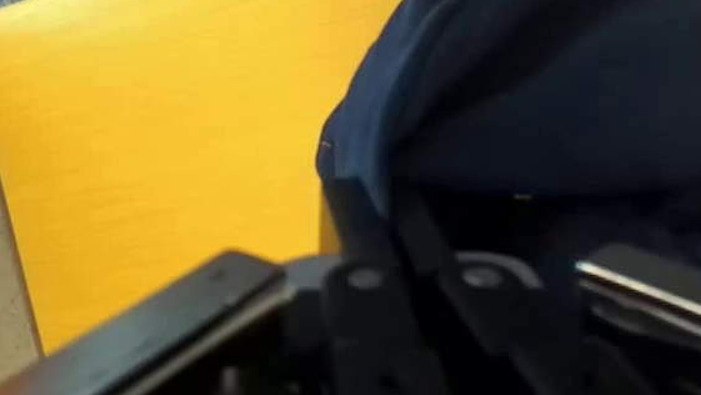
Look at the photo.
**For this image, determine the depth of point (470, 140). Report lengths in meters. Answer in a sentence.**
Point (470, 140) appears at a camera distance of 0.18 meters.

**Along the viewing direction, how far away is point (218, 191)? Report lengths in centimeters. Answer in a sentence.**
Relative to the camera, point (218, 191) sits at a depth of 70 centimeters.

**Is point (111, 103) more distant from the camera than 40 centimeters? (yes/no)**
yes

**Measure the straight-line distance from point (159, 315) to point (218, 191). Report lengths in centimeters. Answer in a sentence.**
The real-world distance between point (159, 315) and point (218, 191) is approximately 59 centimeters.

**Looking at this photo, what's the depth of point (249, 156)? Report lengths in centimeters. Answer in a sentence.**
In camera coordinates, point (249, 156) has a depth of 68 centimeters.

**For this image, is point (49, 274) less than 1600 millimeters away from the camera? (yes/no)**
yes

